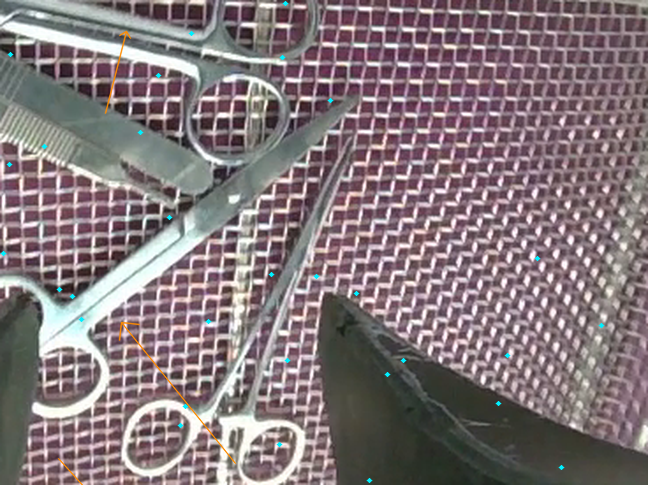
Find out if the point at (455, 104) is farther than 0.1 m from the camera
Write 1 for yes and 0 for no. 1
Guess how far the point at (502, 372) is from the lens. Approximately 0.306 m.
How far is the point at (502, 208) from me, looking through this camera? 0.275 m from the camera.
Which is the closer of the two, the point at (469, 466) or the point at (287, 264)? That would be the point at (469, 466).
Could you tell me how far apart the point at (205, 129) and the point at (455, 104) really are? About 0.083 m apart.
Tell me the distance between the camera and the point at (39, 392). Depth: 0.228 m.
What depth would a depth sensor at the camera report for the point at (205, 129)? I'd estimate 0.220 m.
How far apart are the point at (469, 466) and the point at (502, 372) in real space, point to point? Around 0.240 m, point to point.
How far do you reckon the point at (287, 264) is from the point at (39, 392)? Around 0.088 m, point to point.
